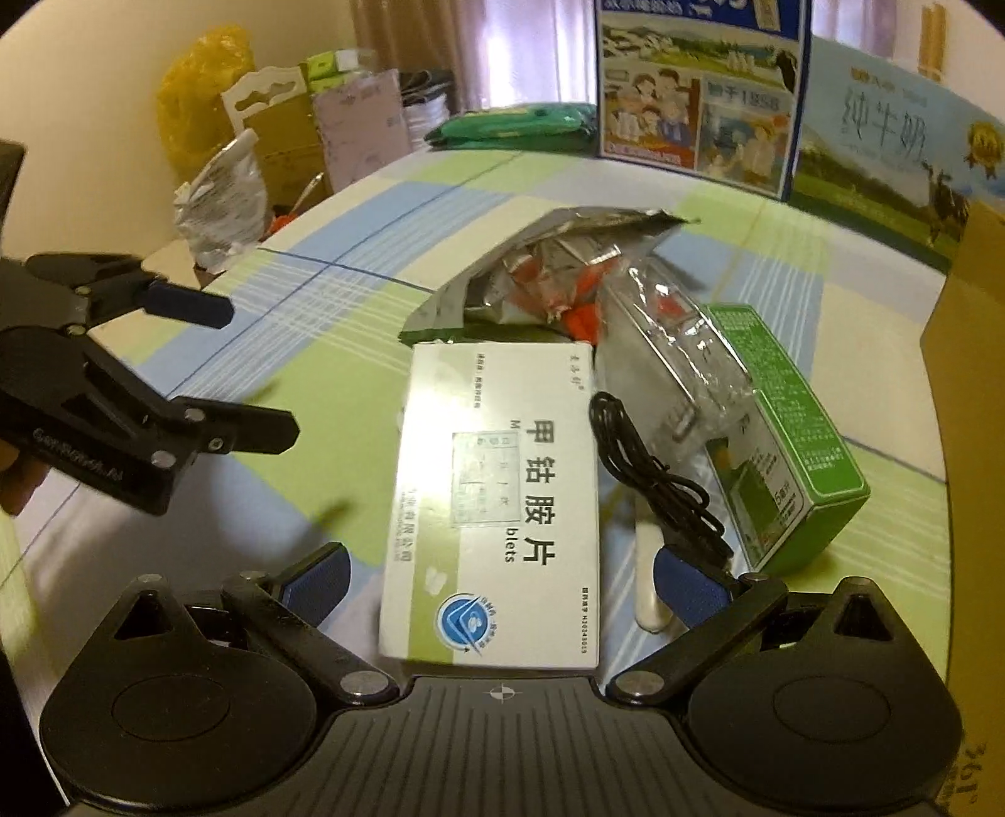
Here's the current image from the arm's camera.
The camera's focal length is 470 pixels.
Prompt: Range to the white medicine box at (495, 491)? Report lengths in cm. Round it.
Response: about 16 cm

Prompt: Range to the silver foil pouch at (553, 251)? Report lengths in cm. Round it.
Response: about 24 cm

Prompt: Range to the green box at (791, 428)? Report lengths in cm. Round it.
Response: about 14 cm

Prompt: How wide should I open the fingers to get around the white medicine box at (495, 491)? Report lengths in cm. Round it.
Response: about 7 cm

